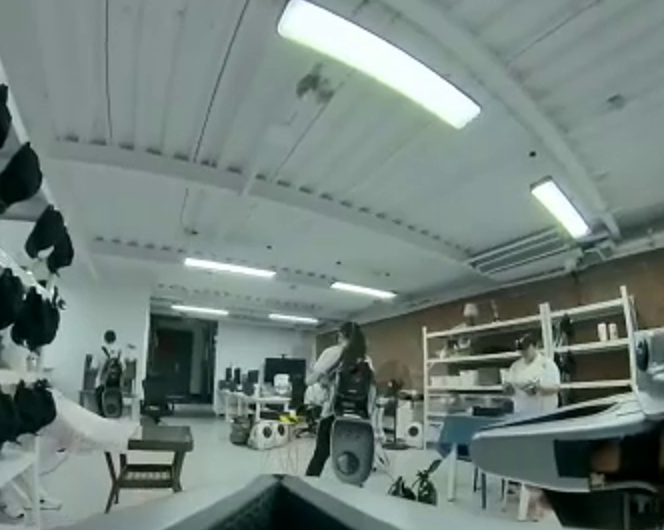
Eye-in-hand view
Input: Can you tell me whether the spot at pixel [247, 301] or the spot at pixel [65, 143] is closer to the camera? Tell me briefly.
Output: The spot at pixel [65, 143], I think.
Input: Need to know the nearer one: the spot at pixel [77, 137] or the spot at pixel [203, 209]. Tell me briefly.
Output: The spot at pixel [77, 137] is the nearer one.
Input: Is the spot at pixel [267, 63] at a shallower depth than the spot at pixel [543, 417]?
Output: no
Input: What distance separates the spot at pixel [71, 485] from the camera? Tell me briefly.
Output: It's roughly 151 cm from the lens.
Input: Give me the direct distance from the spot at pixel [71, 485] to the spot at pixel [247, 301]. Tell me briefly.
Output: That's roughly 350 cm.
Input: Say how far the spot at pixel [65, 143] is from the spot at pixel [77, 137]. Tell me briefly.
Output: Looks like 12 cm.
